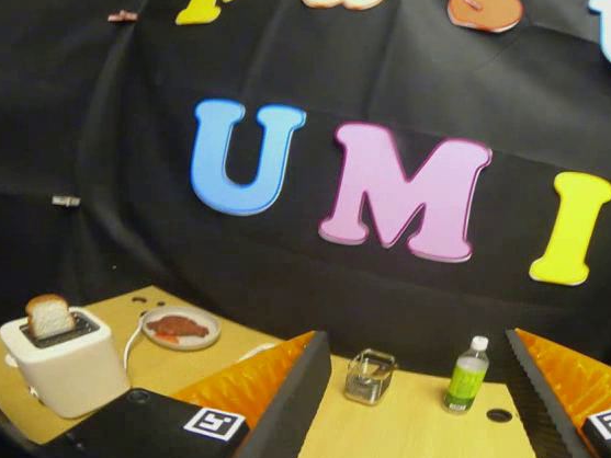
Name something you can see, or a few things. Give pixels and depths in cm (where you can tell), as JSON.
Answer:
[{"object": "small clear glass container", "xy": [369, 376]}, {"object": "white toaster", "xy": [67, 368]}, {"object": "small bottle", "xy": [466, 376], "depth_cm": 56.0}, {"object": "small white plate", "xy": [181, 327], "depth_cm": 86.5}]

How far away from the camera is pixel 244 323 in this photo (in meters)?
1.015

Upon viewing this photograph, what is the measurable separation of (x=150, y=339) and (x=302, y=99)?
0.771 metres

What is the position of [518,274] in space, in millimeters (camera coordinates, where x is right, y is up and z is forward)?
(474, -133, 713)

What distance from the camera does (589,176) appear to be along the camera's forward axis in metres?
0.608

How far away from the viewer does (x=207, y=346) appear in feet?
2.743

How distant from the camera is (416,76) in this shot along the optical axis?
2.333 feet

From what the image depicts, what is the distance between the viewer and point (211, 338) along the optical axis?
84.3 cm

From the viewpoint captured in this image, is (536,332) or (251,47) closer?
(536,332)

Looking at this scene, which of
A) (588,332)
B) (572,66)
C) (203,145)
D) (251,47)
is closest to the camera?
(572,66)

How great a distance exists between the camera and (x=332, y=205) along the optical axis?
842 millimetres

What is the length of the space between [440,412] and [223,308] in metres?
0.670

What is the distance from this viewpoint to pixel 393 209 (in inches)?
31.03

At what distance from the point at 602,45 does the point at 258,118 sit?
89.5cm

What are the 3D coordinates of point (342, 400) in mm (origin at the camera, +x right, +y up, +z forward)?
(45, -401, 660)

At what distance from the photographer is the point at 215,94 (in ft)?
2.996

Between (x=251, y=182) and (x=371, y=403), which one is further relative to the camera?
(x=251, y=182)

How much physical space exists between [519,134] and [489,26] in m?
0.313
